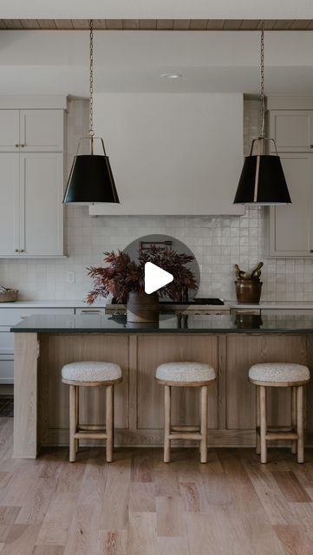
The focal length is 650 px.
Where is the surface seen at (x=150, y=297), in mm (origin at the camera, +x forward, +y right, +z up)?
(4102, -38, -129)

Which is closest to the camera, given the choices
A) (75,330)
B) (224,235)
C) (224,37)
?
(75,330)

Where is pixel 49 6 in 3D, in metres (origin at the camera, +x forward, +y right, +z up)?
(3.89, -0.64, 1.63)

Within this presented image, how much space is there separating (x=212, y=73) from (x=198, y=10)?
4.30 ft

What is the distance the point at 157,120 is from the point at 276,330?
8.96 feet

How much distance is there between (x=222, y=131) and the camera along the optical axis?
5.84 meters

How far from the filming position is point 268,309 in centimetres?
577

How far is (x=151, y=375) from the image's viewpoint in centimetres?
422

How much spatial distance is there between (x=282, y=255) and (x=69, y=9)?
9.83ft

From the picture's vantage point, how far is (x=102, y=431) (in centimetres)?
416

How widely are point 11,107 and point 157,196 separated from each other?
1555 mm

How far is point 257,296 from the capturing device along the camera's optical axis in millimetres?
6000

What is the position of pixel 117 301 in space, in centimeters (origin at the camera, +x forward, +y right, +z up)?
(410, -25, -15)

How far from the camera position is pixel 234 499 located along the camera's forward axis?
333 centimetres

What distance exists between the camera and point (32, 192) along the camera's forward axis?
19.5ft

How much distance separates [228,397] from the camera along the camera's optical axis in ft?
13.9

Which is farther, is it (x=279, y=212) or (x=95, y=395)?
(x=279, y=212)

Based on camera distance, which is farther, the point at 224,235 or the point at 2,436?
the point at 224,235

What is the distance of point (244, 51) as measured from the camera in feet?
16.7

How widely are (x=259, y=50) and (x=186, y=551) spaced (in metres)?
3.81

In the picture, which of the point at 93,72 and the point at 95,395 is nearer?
the point at 95,395

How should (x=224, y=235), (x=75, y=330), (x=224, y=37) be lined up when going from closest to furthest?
1. (x=75, y=330)
2. (x=224, y=37)
3. (x=224, y=235)

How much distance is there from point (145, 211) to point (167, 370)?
7.61 feet
